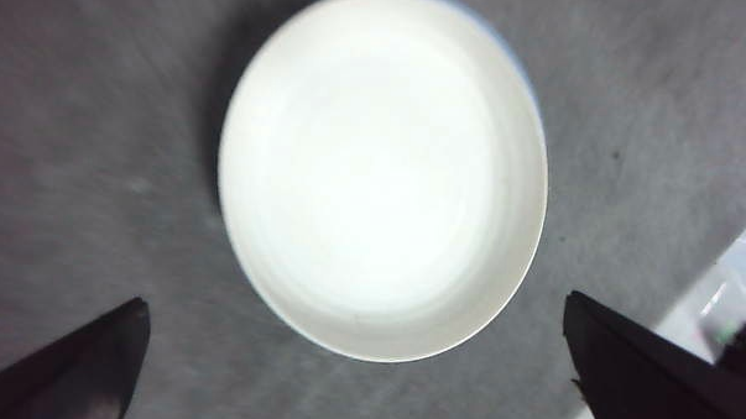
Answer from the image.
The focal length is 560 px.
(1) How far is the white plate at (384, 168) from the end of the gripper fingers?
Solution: 22 centimetres.
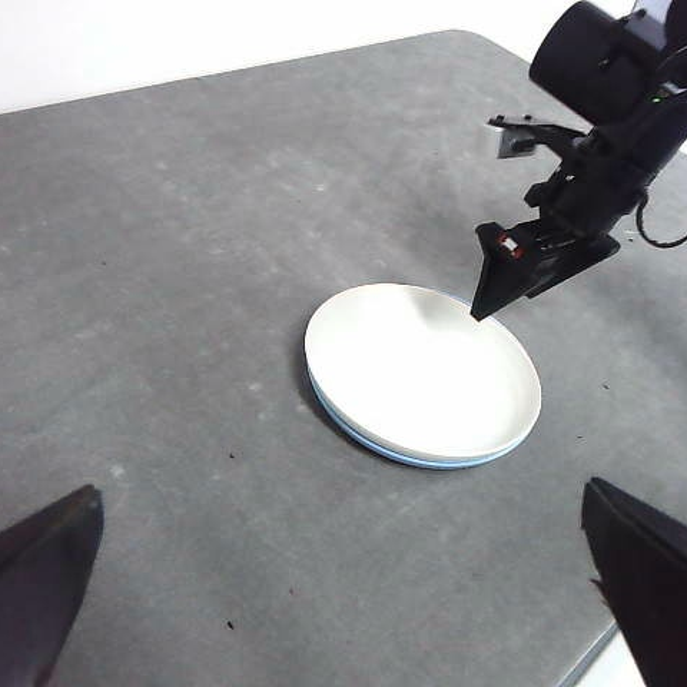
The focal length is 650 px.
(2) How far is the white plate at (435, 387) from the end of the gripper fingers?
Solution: 44 centimetres.
